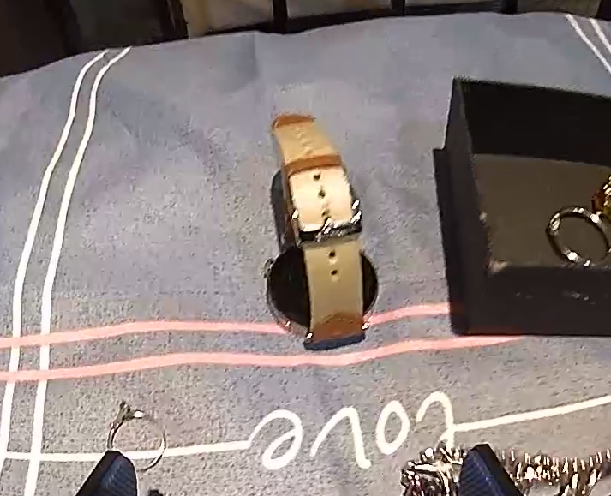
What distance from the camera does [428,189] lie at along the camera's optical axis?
8.51 inches

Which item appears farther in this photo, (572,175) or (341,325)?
(572,175)

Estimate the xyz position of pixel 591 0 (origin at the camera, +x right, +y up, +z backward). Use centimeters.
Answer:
(55.3, 50.3, -84.1)

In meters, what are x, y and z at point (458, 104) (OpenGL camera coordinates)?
(0.058, 0.056, -0.190)

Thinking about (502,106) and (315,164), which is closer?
(315,164)

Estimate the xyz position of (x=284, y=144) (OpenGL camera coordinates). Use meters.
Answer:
(-0.007, 0.033, -0.166)

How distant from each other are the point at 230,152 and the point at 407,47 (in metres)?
0.123

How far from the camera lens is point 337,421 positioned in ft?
0.520

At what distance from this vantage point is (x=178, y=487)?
0.472 feet

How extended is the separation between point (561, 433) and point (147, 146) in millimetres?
205

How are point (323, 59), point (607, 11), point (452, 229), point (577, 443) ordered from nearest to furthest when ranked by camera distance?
1. point (577, 443)
2. point (452, 229)
3. point (323, 59)
4. point (607, 11)

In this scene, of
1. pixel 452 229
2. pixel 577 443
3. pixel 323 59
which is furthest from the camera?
pixel 323 59

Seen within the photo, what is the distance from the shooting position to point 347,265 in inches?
6.07

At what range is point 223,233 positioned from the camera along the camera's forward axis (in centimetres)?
20.1

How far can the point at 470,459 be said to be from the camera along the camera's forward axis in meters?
0.107

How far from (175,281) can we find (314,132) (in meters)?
0.074

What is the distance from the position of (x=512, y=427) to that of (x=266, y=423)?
0.080m

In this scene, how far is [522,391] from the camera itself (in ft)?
0.529

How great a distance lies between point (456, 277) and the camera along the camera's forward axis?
0.620 ft

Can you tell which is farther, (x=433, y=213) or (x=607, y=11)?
(x=607, y=11)

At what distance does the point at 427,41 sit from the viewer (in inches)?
10.91

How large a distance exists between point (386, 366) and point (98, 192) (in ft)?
0.463

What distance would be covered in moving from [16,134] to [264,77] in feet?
0.442
